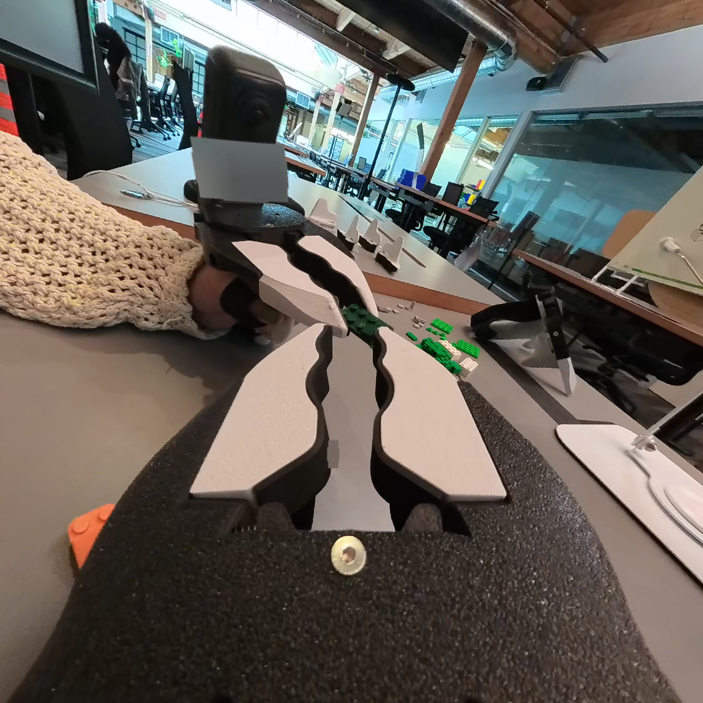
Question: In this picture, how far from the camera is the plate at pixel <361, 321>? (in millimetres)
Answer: 158 millimetres

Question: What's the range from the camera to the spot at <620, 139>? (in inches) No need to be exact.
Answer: 139 inches

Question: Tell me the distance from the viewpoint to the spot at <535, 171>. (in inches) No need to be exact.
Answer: 179 inches

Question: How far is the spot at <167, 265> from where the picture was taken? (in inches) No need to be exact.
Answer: 9 inches

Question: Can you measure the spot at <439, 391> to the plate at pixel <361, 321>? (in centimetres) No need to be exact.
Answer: 8 centimetres

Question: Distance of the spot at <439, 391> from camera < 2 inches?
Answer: No

